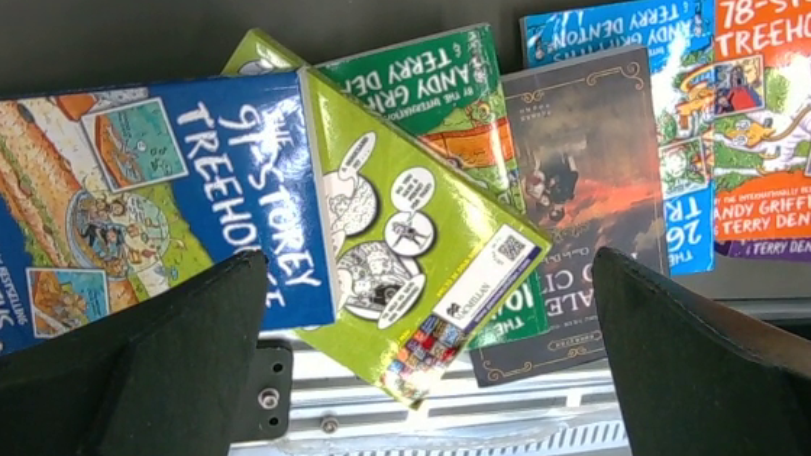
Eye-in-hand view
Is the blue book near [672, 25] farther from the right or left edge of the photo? left
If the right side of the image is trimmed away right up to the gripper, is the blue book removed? yes
